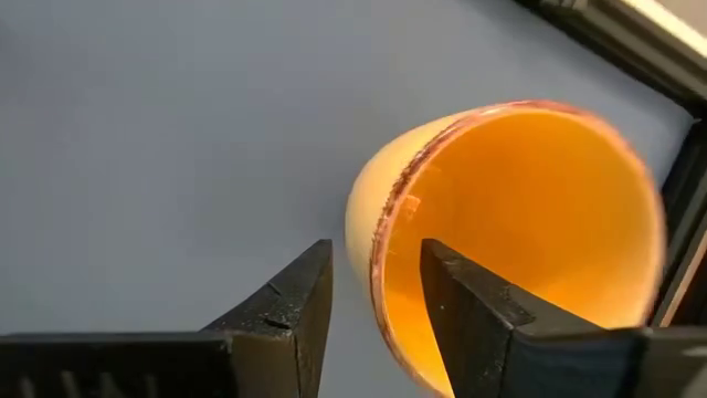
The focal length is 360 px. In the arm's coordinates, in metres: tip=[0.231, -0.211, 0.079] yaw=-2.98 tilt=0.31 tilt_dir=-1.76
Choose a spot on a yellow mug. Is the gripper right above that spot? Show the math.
Yellow mug: at (558, 211)
Where the gripper would land: (356, 221)
Offset right in the picture: about 0.064 m
Offset up in the picture: about 0.012 m
Picture right, in the arm's axes = (cos(yaw), sin(yaw)) = (cos(-2.98), sin(-2.98)) = (-0.987, -0.161)
Picture up, in the arm's axes = (-sin(yaw), cos(yaw)) = (0.161, -0.987)
Move = offset right * picture right + offset up * picture up = 0.064 * (-0.987, -0.161) + 0.012 * (0.161, -0.987) = (-0.061, -0.022) m
Goal = tip + move = (0.231, -0.211) + (-0.061, -0.022) = (0.170, -0.233) m
Distance to move = sqrt((-0.061)^2 + (-0.022)^2) = 0.065 m
Lined up (within 0.02 m)? 0.065 >= 0.02, so no
